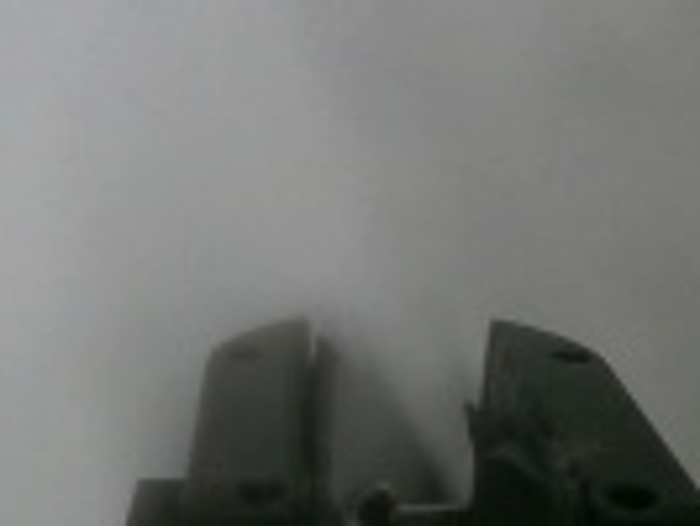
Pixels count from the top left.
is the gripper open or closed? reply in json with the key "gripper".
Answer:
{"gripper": "open"}
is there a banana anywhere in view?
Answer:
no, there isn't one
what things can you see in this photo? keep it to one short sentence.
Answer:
just two dark gripper fingers in front of a plain grey surface.
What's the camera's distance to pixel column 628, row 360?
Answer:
12 cm
